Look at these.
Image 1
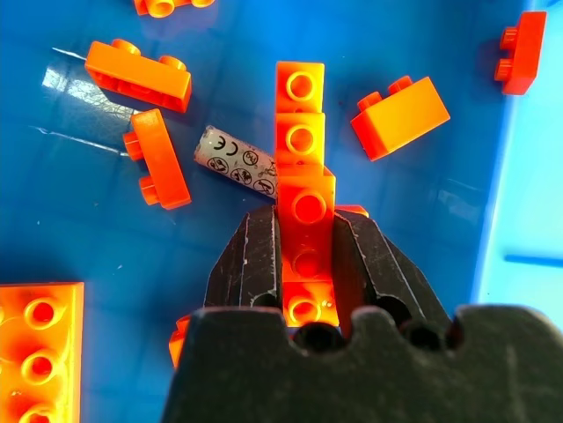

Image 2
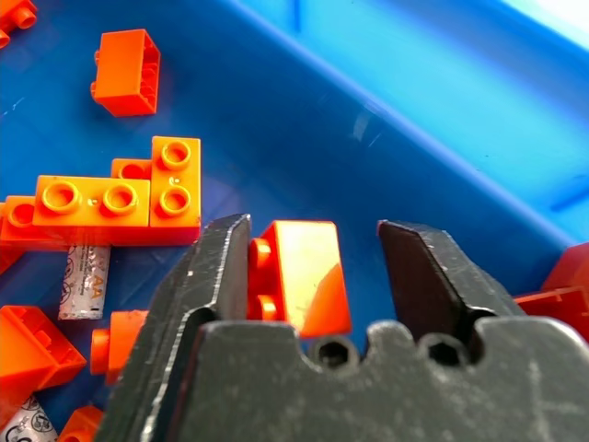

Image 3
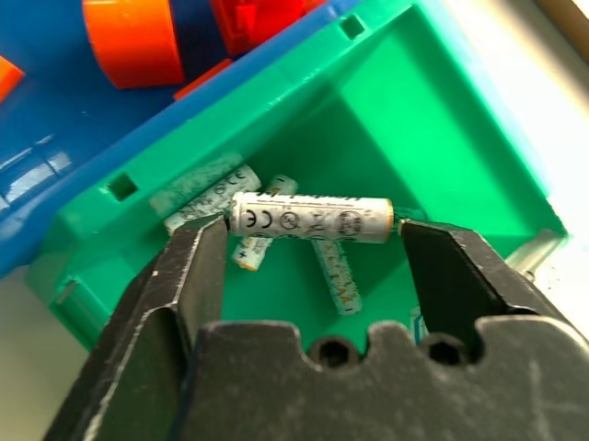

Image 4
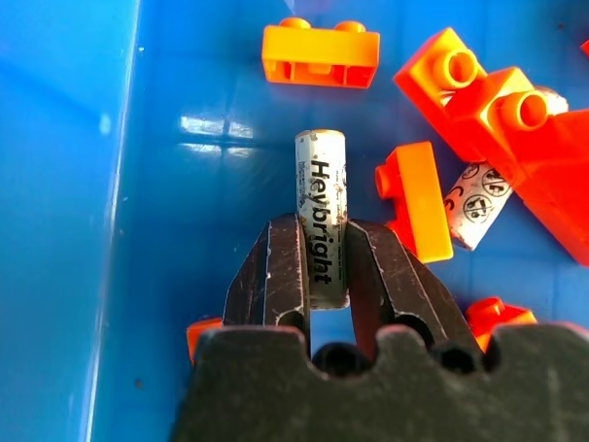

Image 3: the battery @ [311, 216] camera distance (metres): 0.111
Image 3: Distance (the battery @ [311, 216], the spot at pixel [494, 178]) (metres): 0.075
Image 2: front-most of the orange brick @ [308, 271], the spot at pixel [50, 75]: orange brick @ [308, 271]
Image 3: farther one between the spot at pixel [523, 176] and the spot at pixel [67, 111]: spot at pixel [67, 111]
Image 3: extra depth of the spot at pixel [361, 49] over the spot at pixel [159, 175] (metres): 0.022
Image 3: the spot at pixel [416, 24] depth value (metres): 0.119
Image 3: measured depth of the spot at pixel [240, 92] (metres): 0.106
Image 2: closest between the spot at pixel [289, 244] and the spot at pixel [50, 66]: spot at pixel [289, 244]
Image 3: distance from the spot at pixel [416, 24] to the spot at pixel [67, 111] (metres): 0.145
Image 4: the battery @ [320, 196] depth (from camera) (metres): 0.106
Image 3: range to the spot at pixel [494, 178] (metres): 0.135
